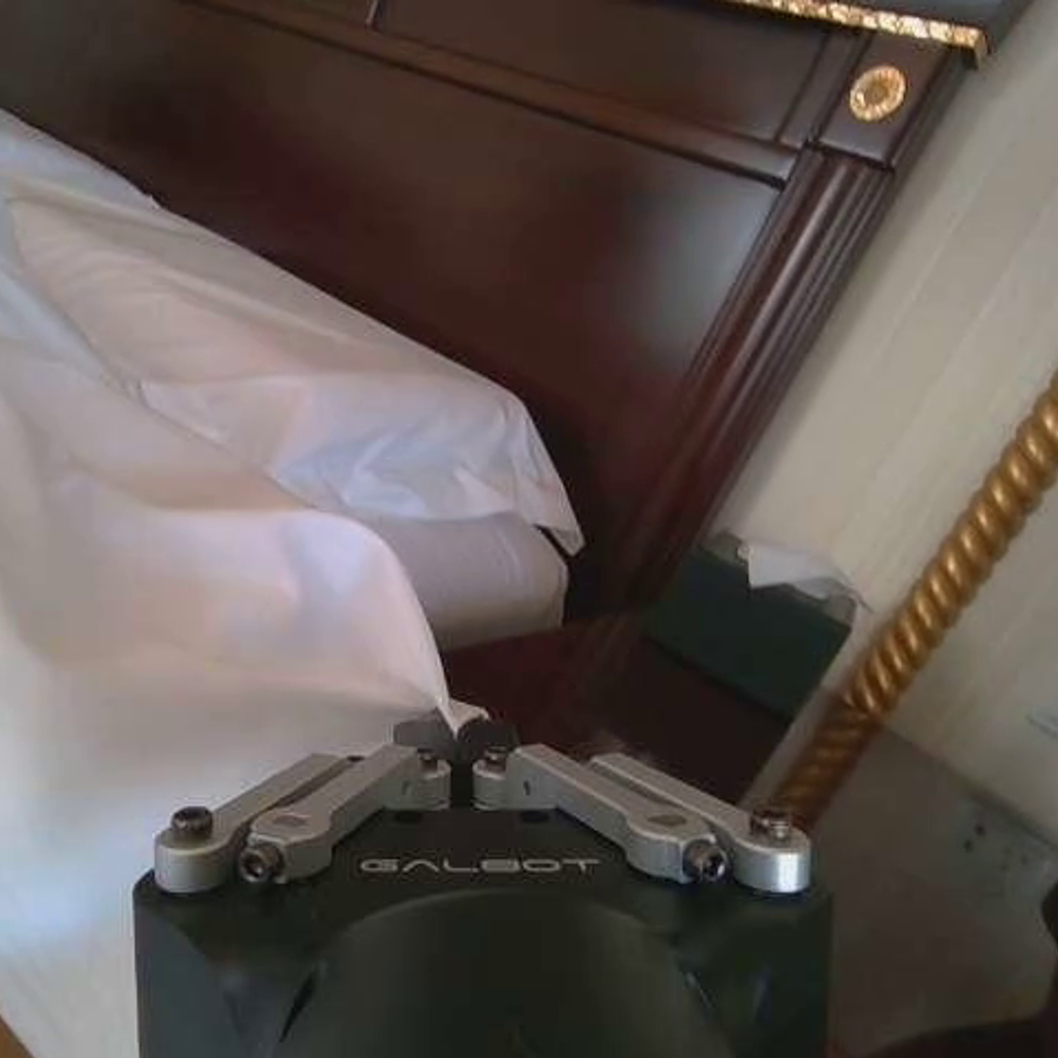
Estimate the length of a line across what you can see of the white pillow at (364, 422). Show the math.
Real size ≈ 59.8 cm
Opposite edges: (17, 236), (581, 539)
Size in pixels = √((581 − 17)² + (539 − 236)²) = 640 px
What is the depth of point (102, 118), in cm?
145.2
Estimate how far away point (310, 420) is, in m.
0.604
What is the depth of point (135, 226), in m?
0.905
